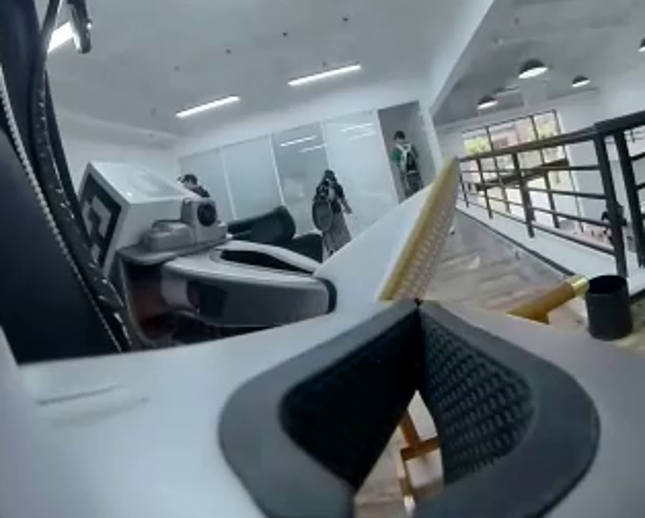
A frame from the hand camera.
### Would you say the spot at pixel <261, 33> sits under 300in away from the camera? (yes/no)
Yes

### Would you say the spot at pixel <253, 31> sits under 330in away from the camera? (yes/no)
Yes

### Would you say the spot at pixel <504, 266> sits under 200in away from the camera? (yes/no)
Yes

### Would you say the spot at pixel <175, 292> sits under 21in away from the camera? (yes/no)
Yes

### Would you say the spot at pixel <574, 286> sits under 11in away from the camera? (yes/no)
No

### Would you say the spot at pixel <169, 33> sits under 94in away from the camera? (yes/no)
No

